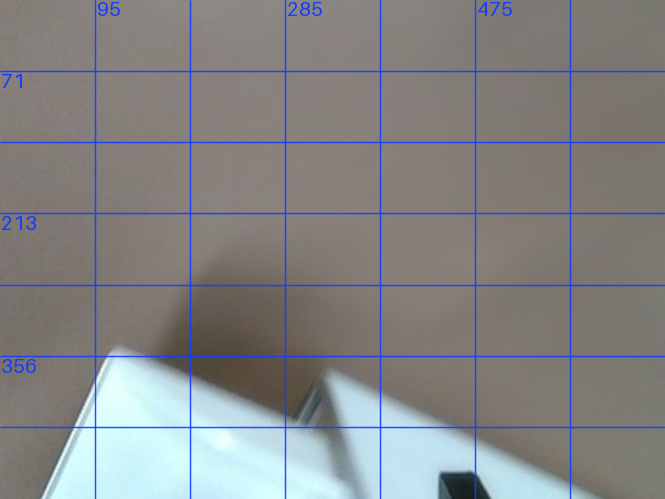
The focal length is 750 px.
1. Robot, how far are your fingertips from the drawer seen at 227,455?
Close to 29.0 centimetres.
